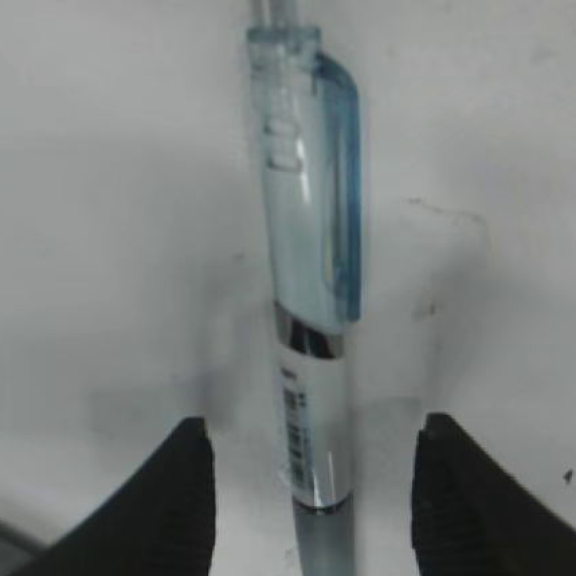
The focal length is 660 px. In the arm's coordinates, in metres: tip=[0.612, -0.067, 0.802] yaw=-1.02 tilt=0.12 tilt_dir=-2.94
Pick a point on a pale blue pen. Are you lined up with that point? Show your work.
Pale blue pen: at (306, 100)
Where the gripper would land: (310, 434)
Offset right in the image ≈ -0.001 m
Offset up in the image ≈ 0.059 m
Image right, in the arm's axes = (cos(yaw), sin(yaw)) = (cos(-1.02), sin(-1.02)) = (0.523, -0.852)
Image up, in the arm's axes = (-sin(yaw), cos(yaw)) = (0.852, 0.523)
Move = offset right · image right + offset up · image up = -0.001 · (0.523, -0.852) + 0.059 · (0.852, 0.523) = (0.050, 0.032) m
Goal = tip + move = (0.612, -0.067) + (0.050, 0.032) = (0.662, -0.035) m
Length of the move = √(0.050² + 0.032²) = 0.059 m
Lined up (within 0.02 m)? 0.059 ≥ 0.02, so no
